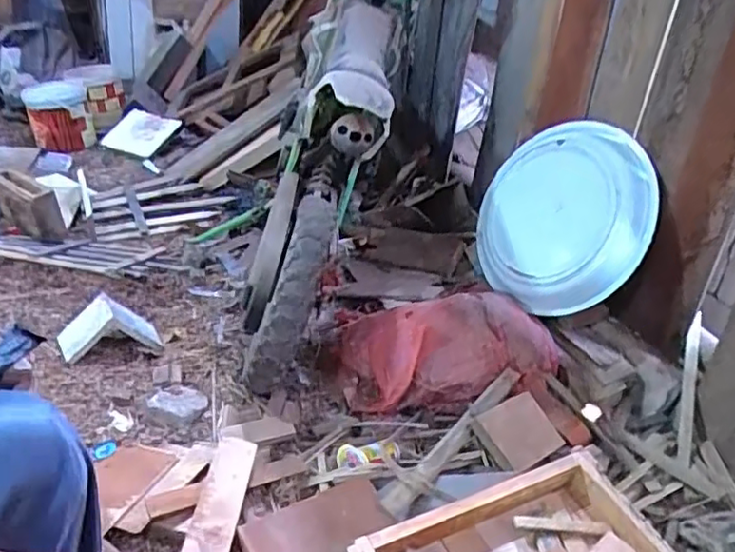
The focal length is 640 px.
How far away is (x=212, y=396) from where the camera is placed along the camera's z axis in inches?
45.34

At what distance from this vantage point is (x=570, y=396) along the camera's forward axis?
3.820 feet

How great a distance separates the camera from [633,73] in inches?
45.49

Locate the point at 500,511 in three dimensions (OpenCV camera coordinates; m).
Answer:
(0.125, 0.221, 0.605)

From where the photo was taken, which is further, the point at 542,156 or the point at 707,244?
the point at 542,156

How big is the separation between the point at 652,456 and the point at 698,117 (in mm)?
563

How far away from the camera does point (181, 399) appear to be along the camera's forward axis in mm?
1088

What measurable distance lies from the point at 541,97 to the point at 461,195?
369 millimetres

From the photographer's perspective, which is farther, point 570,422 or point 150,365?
point 150,365

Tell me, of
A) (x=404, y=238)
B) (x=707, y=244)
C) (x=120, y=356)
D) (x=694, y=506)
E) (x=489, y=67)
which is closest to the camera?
(x=694, y=506)

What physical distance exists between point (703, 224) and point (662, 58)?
11.37 inches

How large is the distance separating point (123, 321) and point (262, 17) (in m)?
1.143

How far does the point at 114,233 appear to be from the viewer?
5.357 ft

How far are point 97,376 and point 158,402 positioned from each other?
6.11 inches

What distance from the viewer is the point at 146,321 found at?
1.305 meters

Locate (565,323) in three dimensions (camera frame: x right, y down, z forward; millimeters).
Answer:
(397, 95, 1302)

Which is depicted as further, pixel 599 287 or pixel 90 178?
pixel 90 178

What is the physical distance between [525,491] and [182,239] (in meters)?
1.191

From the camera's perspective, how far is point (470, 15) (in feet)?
5.004

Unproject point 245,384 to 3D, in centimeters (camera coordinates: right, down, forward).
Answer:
(-22.2, 19.6, 115.9)

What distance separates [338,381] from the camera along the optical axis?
1.180 metres

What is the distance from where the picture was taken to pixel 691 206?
1094 mm

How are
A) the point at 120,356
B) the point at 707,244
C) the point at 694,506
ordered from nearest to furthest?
the point at 694,506 → the point at 707,244 → the point at 120,356
